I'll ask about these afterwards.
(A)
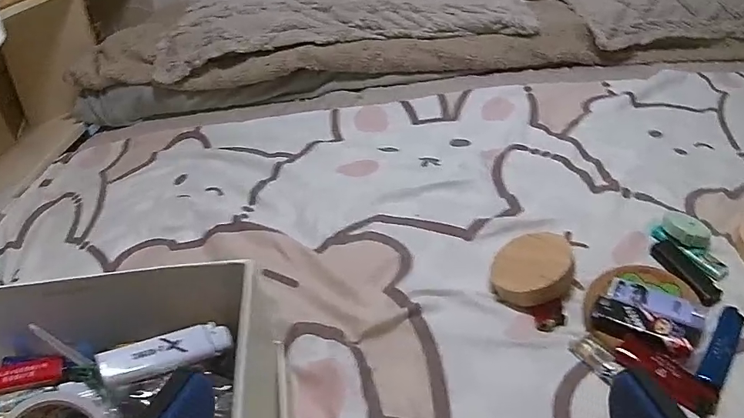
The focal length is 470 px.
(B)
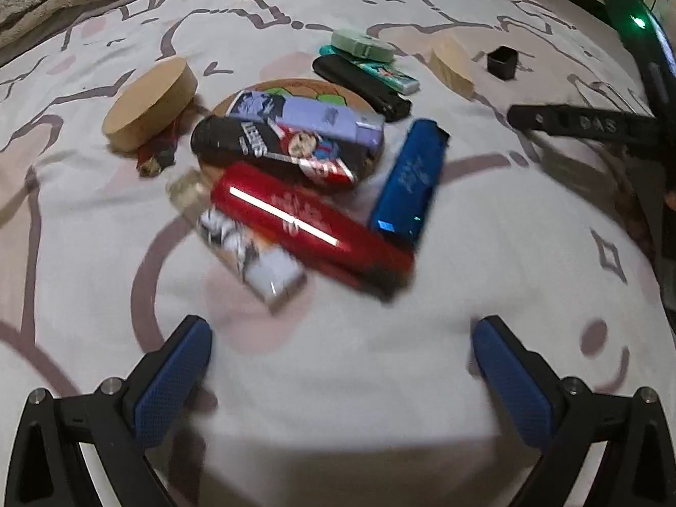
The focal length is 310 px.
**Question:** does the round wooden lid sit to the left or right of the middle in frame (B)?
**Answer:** Left.

